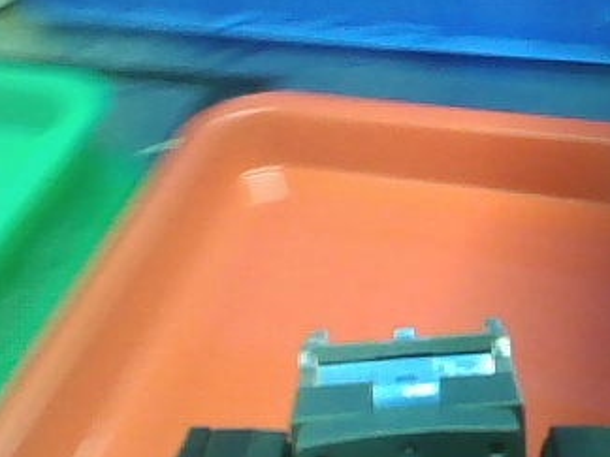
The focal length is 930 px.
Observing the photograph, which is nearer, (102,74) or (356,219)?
(356,219)

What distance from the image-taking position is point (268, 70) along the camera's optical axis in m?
0.537

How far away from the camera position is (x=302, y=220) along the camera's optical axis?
437 mm

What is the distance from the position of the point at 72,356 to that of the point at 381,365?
26.5 centimetres

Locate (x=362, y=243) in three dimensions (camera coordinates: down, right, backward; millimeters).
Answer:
(7, 26, -418)

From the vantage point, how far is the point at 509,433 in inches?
4.19

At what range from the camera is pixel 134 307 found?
1.310 ft

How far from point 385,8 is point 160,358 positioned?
23.7cm

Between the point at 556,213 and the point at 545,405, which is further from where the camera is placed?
the point at 556,213

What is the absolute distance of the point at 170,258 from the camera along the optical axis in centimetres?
42.0

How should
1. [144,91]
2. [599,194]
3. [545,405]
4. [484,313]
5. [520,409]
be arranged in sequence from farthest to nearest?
1. [144,91]
2. [599,194]
3. [484,313]
4. [545,405]
5. [520,409]

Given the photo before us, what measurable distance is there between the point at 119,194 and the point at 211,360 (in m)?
0.130

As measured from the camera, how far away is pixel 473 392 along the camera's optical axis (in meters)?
0.115

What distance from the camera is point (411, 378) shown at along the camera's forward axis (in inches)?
4.75

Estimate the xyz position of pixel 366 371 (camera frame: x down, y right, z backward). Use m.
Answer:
(0.019, 0.008, -0.125)

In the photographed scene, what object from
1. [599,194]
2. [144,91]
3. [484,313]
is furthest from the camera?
[144,91]

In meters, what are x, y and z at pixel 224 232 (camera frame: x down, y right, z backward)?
(0.002, -0.037, -0.441)

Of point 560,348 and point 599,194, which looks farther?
point 599,194

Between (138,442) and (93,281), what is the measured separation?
0.230 ft

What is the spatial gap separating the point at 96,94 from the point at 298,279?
16.3 centimetres

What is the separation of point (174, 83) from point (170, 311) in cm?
18.1

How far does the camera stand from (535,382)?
347 millimetres

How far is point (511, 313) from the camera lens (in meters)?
0.373
